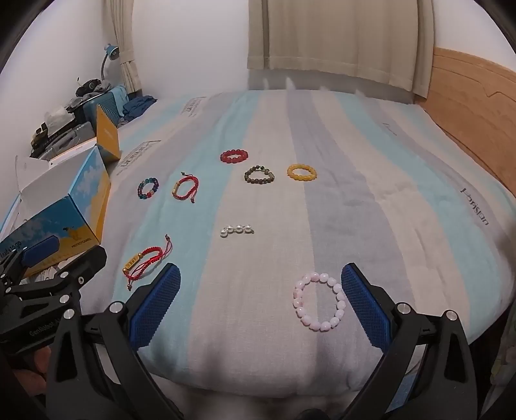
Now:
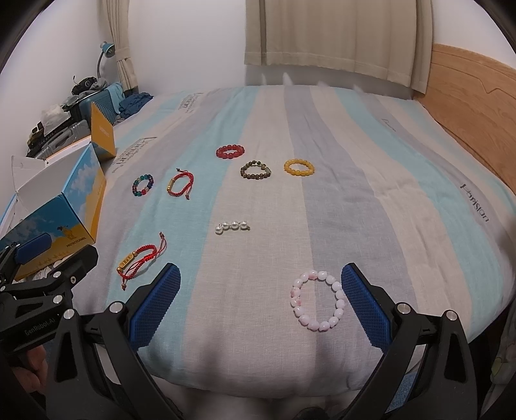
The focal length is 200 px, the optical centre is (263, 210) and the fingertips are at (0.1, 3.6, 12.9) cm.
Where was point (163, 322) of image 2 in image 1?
[164, 322]
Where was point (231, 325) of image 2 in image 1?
[234, 325]
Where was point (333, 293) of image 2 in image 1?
[334, 295]
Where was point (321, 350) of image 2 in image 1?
[321, 349]
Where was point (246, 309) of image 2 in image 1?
[249, 309]
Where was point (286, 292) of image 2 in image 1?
[288, 293]
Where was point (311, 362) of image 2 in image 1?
[311, 361]
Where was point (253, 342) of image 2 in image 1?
[255, 341]
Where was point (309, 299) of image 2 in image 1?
[310, 300]
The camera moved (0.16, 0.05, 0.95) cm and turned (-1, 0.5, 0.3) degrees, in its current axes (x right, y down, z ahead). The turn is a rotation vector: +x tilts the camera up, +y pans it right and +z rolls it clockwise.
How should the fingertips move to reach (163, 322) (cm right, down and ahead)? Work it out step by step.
In image 1: (164, 322)
Lens distortion: too large to triangulate
Depth by eye ≈ 18.5 cm
Right of the camera ≈ -11.7 cm
Down from the camera ≈ 13.1 cm
Offset = (right, down, depth) - fingertips = (-11.7, 13.1, 18.5) - (0.1, 3.6, 12.9) = (-11.8, 9.5, 5.6) cm
Would closing now pinch that exact spot? no
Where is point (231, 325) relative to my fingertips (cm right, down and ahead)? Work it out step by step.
In image 1: (234, 325)
Lens distortion: too large to triangulate
Depth by eye ≈ 18.9 cm
Right of the camera ≈ -3.5 cm
Down from the camera ≈ 12.5 cm
Offset = (right, down, depth) - fingertips = (-3.5, 12.5, 18.9) - (0.1, 3.6, 12.9) = (-3.6, 8.9, 6.0) cm
Would closing now pinch that exact spot? no
